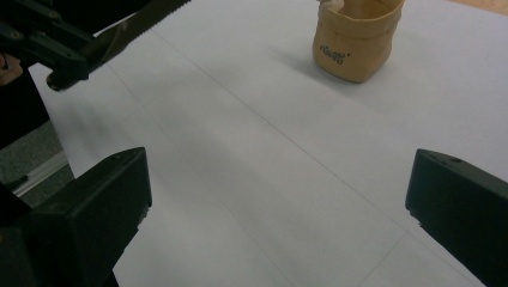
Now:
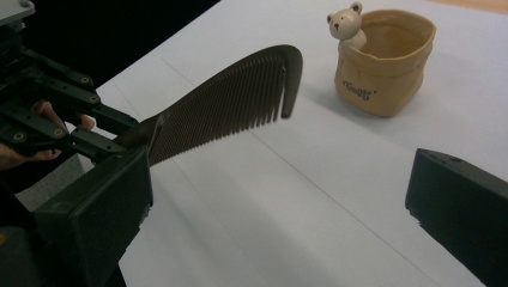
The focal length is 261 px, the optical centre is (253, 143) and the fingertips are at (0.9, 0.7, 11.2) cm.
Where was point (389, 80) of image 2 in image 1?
[362, 42]
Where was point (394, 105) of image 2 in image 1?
[365, 70]
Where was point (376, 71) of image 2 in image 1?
[351, 32]
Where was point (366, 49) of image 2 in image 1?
[343, 12]
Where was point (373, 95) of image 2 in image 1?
[346, 58]
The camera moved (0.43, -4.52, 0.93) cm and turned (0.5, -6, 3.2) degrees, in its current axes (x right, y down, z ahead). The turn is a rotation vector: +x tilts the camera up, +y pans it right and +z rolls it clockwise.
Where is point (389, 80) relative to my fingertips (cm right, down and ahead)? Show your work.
In image 1: (362, 42)
Lens distortion: small
Corrected for the turn = (362, 42) rotated by (-0.5, 6, -3.2) degrees = (389, 33)
Parallax in y = 33 - 80 = -47 px
Pixels from centre = 33 - 143 = -110 px
Depth = (focal length × move down - pixels from centre × move ahead) / parallax = (261 × (-4.52) - (-110) × 0.93) / (-47) = (-1179.72 - (-102.3)) / (-47) = -1077.42 / (-47) = 22.9 cm
Right of the camera = (x - centre x) × depth / focal length = (389 - 253) × 22.9 / 261 = 11.9 cm
Down from the camera = (y - centre y) × depth / focal length = (80 - 143) × 22.9 / 261 = -5.5 cm
Offset = (right, down, depth) - fingertips = (11.9, -5.5, 22.9) - (0.9, 0.7, 11.2) = (11.0, -6.2, 11.7) cm
Between the fingers? no
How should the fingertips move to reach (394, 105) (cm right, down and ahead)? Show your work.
In image 1: (365, 70)
Lens distortion: small
Corrected for the turn = (365, 70) rotated by (-0.5, 6, -3.2) degrees = (394, 62)
Parallax in y = 62 - 105 = -43 px
Pixels from centre = 62 - 143 = -81 px
Depth = (focal length × move down - pixels from centre × move ahead) / parallax = (261 × (-4.52) - (-81) × 0.93) / (-43) = (-1179.72 - (-75.33)) / (-43) = -1104.39 / (-43) = 25.7 cm
Right of the camera ≈ 14.1 cm
Down from the camera ≈ -3.7 cm
Offset = (right, down, depth) - fingertips = (14.1, -3.7, 25.7) - (0.9, 0.7, 11.2) = (13.2, -4.4, 14.5) cm
Between the fingers? no
